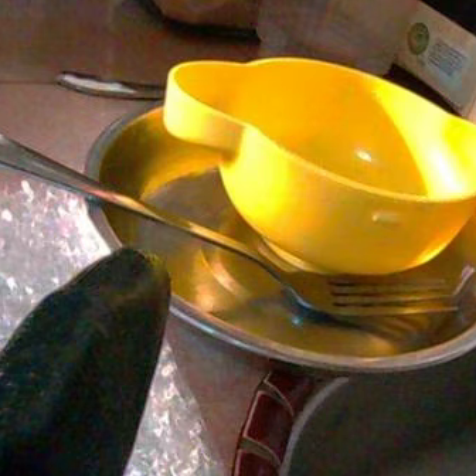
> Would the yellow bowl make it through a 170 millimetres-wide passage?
Yes
